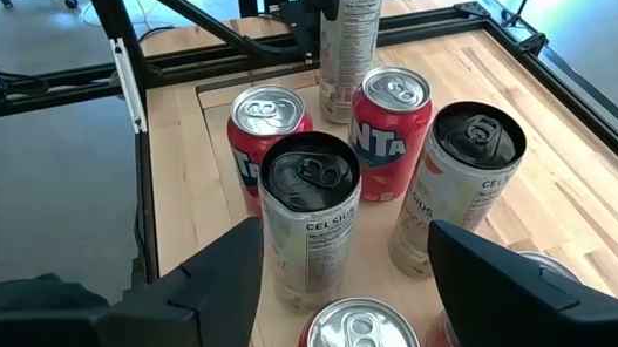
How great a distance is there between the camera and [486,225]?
0.529 meters

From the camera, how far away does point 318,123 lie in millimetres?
447

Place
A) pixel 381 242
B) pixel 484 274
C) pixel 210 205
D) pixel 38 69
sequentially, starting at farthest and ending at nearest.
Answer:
pixel 38 69
pixel 210 205
pixel 381 242
pixel 484 274

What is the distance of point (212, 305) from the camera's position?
6.6 cm

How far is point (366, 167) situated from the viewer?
0.332m

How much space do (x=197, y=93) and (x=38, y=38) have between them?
2221 mm

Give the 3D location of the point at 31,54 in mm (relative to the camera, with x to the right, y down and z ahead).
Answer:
(-1583, -679, 2182)

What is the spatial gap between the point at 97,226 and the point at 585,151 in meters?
1.589

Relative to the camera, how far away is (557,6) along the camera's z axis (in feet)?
8.611

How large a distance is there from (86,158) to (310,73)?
1.419 m

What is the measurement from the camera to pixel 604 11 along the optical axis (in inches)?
101.57

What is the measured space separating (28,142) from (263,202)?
2.047m

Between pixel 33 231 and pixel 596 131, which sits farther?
pixel 33 231

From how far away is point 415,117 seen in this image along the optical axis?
0.288 meters

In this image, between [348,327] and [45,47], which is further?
[45,47]

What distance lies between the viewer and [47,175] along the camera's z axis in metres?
1.675

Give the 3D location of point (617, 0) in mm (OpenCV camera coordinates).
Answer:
(2260, -1268, 2668)

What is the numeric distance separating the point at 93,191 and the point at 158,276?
52.77 inches

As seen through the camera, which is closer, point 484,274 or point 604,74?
point 484,274

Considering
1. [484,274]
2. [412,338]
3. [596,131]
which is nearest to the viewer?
[484,274]

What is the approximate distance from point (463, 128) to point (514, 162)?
0.035 metres

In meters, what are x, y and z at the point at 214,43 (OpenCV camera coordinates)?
(-0.193, -0.266, 0.778)

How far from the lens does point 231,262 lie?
3.03 inches
